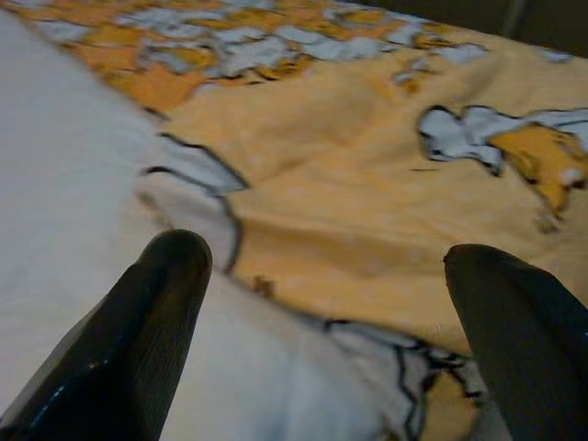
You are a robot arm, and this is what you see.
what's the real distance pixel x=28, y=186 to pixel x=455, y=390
43.5cm

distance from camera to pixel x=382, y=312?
27.2cm

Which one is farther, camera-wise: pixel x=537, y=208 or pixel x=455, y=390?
Pixel x=537, y=208

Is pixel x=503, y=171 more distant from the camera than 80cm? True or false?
False

